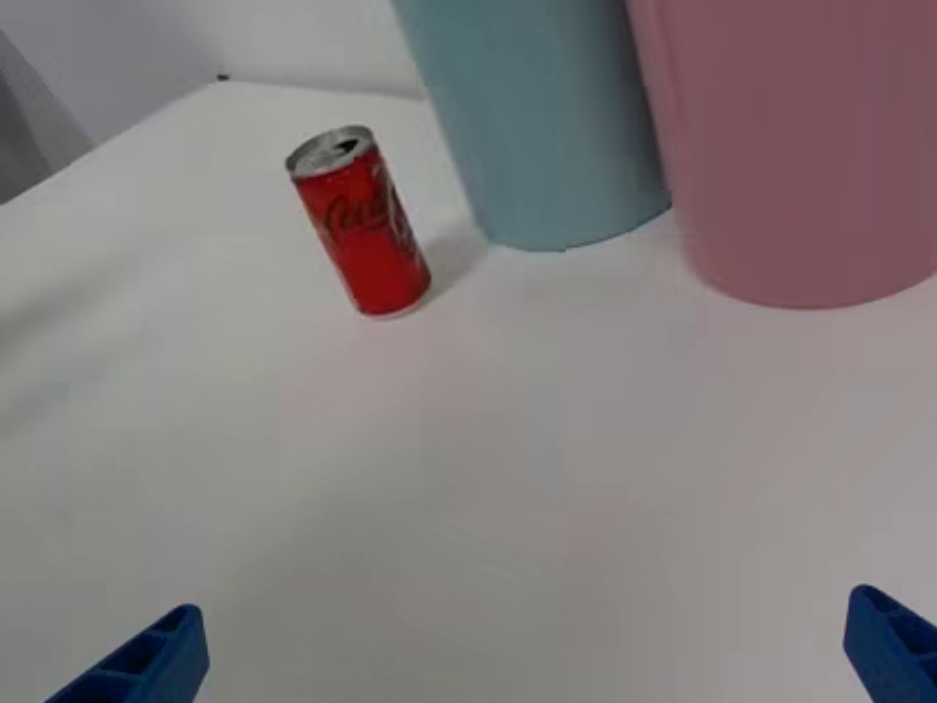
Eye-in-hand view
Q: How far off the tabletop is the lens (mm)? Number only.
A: 278
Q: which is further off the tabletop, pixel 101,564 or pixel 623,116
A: pixel 623,116
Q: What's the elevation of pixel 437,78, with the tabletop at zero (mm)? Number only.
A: 113
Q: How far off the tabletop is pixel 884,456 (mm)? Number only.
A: 0
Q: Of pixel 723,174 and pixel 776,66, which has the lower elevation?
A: pixel 723,174
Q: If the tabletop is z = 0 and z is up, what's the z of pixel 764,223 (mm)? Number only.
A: 48
